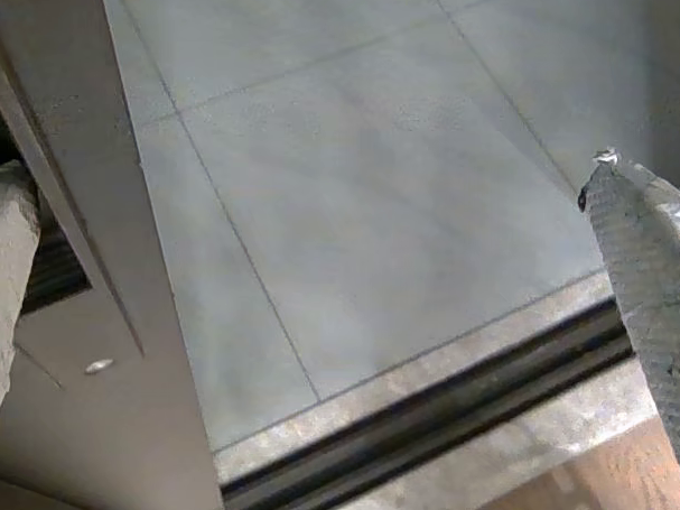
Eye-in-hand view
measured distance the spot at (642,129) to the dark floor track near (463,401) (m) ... 0.70
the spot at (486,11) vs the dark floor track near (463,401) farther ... spot at (486,11)
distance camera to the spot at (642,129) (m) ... 1.54
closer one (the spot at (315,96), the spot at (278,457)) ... spot at (278,457)
